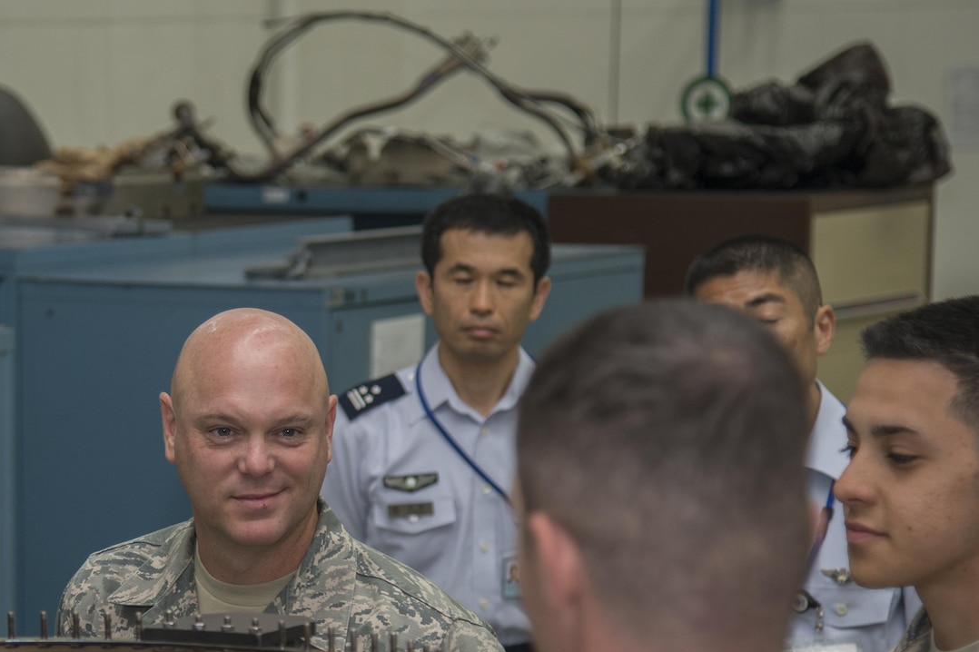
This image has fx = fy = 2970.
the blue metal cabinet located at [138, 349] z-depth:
13.6 ft
